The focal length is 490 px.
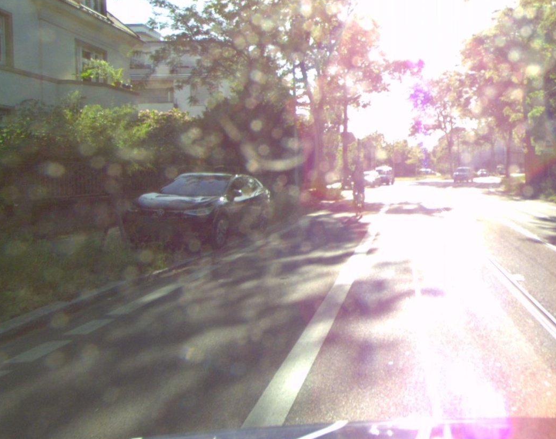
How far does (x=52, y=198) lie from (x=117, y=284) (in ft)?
23.6

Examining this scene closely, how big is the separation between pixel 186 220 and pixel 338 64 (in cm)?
2911

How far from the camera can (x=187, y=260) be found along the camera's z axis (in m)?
10.8

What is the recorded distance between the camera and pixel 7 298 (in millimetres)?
6973

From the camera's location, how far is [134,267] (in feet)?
29.4

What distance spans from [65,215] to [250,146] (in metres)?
15.8

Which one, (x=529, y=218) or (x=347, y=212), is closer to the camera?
(x=529, y=218)

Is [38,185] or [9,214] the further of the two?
[38,185]

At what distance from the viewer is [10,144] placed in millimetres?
12937

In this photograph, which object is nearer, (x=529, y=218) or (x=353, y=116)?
(x=529, y=218)

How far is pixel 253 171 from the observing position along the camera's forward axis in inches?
1142

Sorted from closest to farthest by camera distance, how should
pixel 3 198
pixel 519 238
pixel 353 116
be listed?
pixel 519 238 < pixel 3 198 < pixel 353 116

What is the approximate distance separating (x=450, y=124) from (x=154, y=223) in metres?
64.6

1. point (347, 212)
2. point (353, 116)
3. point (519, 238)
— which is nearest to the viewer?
point (519, 238)

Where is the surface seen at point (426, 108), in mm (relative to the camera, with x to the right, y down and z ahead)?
(21322, -15874, 66610)

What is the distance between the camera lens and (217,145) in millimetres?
29124

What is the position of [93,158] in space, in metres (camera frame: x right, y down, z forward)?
(-4.94, -1.87, 16.33)

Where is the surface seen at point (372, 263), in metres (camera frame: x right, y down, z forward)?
(1.77, 0.81, 8.85)

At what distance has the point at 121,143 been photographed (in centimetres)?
2068

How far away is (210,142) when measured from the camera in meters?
29.4

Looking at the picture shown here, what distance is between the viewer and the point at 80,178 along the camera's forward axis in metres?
14.8

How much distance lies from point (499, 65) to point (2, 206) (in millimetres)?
21299

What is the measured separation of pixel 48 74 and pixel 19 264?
15.5 metres
